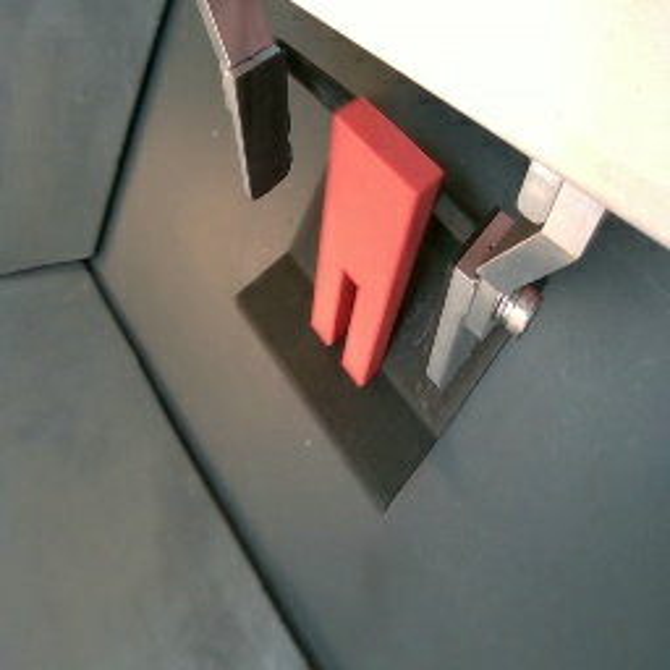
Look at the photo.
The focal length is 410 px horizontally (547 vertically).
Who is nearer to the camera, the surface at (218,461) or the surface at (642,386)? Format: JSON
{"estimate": "surface at (642,386)"}

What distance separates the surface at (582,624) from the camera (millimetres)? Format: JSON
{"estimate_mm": 186}

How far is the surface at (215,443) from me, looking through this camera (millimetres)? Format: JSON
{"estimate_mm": 306}

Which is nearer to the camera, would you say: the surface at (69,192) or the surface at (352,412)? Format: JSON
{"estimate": "surface at (352,412)"}

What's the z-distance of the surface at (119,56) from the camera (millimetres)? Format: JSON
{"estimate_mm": 299}

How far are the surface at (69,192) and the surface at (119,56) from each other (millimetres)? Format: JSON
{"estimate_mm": 99}

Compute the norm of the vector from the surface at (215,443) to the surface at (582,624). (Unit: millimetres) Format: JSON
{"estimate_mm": 237}

